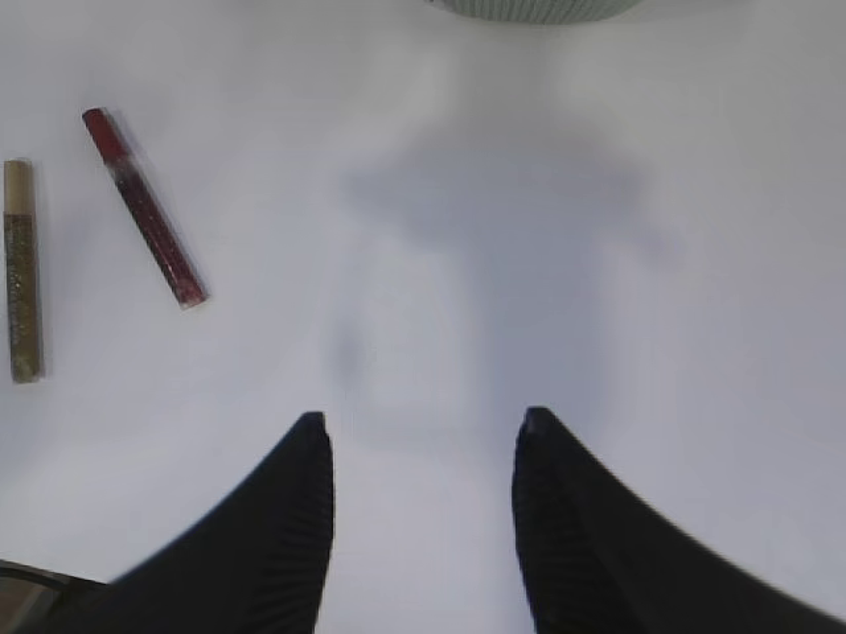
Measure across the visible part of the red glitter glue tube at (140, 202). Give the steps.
Real size: about 12.9 cm
Edge pixels: (91, 110), (195, 304)
Apparent size = sqrt((195 - 91)^2 + (304 - 110)^2) = 220 px
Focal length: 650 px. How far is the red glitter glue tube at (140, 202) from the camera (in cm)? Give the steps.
Depth = focal length * real size / apparent size = 650 * 12.9 / 220 = 38.1 cm
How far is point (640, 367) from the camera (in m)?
0.376
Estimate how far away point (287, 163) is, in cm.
38.8
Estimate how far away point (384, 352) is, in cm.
38.0
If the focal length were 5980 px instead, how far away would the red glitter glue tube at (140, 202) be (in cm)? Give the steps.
Depth = focal length * real size / apparent size = 5980 * 12.9 / 220 = 350.6 cm
